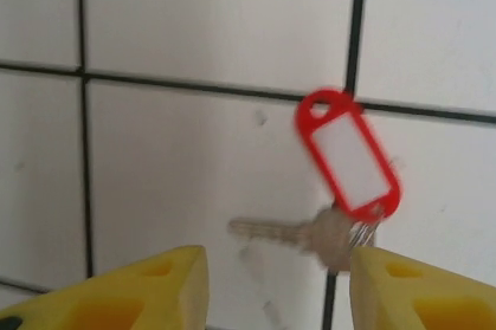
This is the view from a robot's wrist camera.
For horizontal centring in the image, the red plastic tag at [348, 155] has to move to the left.
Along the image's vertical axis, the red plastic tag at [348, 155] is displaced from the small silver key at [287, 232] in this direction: up.
